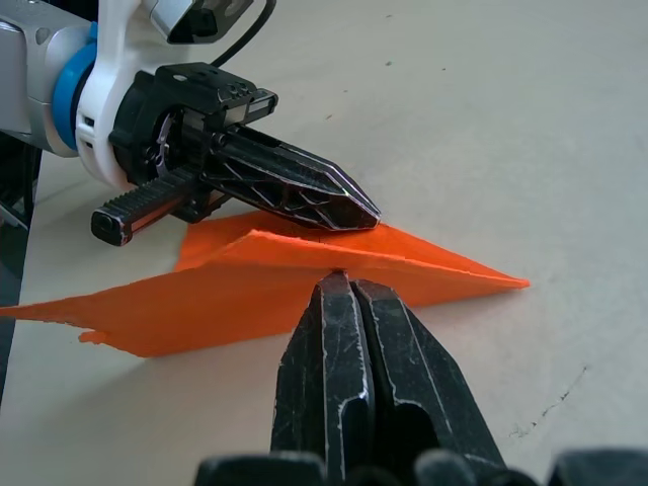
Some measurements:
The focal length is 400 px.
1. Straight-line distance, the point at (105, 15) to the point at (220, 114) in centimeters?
The straight-line distance between the point at (105, 15) and the point at (220, 114) is 5.3 cm.
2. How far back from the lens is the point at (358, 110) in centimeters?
The point at (358, 110) sits 23.7 cm from the camera.
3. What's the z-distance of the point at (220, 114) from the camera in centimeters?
In camera coordinates, the point at (220, 114) has a depth of 15.3 cm.
